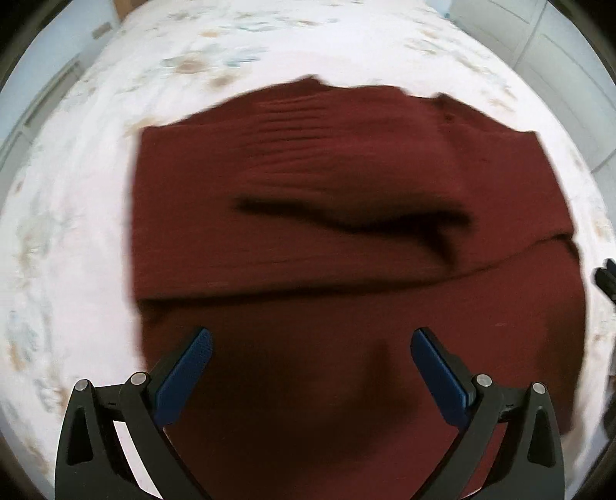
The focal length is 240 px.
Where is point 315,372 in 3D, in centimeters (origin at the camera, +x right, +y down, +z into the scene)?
(0.2, 6.5, 12.4)

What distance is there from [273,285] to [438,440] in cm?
15.4

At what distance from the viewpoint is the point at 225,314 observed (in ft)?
0.43

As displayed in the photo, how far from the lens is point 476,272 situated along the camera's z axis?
0.471 ft

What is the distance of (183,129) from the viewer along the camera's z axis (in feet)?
0.51

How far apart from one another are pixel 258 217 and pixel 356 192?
5.7 centimetres

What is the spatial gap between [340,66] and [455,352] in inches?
12.67

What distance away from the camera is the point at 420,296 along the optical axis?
0.14 meters

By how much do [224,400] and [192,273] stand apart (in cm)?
7.7

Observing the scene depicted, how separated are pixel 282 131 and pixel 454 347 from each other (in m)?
0.19

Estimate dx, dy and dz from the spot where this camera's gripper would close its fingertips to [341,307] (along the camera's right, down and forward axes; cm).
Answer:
(1.7, -0.6, 0.4)

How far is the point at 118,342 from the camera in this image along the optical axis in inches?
4.84

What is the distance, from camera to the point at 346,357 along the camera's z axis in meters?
0.13

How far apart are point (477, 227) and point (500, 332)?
0.08 metres

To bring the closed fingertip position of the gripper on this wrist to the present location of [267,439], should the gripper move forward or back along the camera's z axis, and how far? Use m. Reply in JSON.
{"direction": "back", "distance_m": 0.021}

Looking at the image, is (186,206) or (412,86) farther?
(412,86)

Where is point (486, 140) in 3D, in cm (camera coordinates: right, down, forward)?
(18.9, -12.7, 18.2)

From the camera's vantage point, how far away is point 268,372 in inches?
4.81

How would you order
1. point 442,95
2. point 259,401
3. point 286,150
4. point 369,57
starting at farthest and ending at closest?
point 369,57 → point 442,95 → point 286,150 → point 259,401

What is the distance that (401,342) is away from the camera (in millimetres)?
130

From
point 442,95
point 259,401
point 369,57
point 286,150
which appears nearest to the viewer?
point 259,401

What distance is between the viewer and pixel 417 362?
0.10 m

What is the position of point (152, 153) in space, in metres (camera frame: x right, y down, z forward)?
(-0.128, -0.084, 0.146)

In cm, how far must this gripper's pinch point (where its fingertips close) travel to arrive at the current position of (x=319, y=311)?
0.7

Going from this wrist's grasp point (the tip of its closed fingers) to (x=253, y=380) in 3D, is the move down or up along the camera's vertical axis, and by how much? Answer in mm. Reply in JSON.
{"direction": "down", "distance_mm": 36}

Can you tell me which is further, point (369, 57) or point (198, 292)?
point (369, 57)
